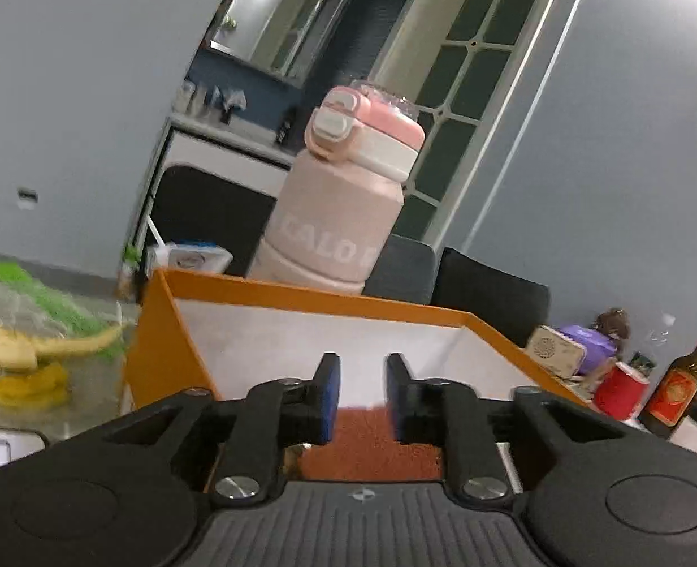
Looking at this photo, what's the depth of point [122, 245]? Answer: 1588 mm.
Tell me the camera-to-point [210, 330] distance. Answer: 211 mm.
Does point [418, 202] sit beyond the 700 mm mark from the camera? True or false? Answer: True.
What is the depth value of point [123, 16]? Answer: 1122 mm.
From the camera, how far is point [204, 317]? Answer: 205 mm.
